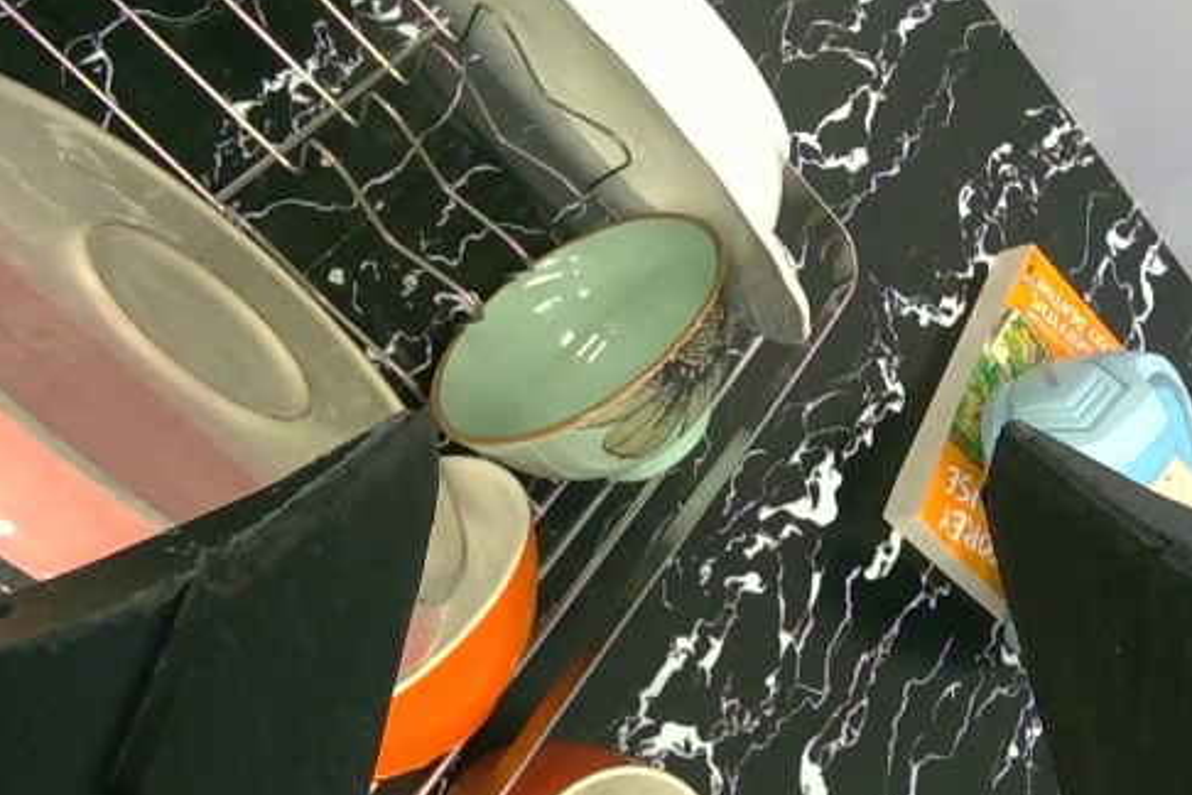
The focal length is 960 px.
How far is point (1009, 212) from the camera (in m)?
0.625
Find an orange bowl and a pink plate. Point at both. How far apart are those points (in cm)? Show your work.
Orange bowl: at (472, 612), depth ≈ 26.5 cm
Pink plate: at (8, 460), depth ≈ 15.5 cm
Gap across the image ≈ 7.6 cm
Depth gap = 26.5 - 15.5 = 11.0 cm
Total distance = √(gap across the image² + depth gap²) = √(7.6² + 11.0²) = 13.4 cm
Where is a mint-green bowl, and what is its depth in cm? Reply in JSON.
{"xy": [592, 344], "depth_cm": 35.2}
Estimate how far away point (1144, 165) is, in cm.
68.1
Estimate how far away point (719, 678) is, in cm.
45.0
